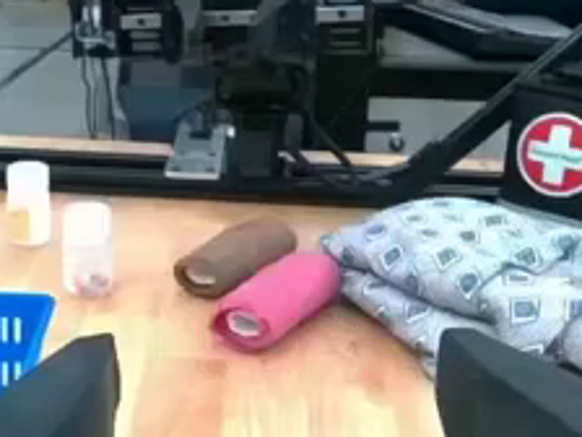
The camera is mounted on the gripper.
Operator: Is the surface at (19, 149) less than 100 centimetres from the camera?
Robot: Yes.
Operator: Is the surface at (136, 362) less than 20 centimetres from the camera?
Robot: No.
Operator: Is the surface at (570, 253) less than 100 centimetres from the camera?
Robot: Yes.
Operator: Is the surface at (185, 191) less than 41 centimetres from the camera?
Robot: No.
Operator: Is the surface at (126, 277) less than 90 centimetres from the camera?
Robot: Yes.
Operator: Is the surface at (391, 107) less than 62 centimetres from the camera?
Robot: No.
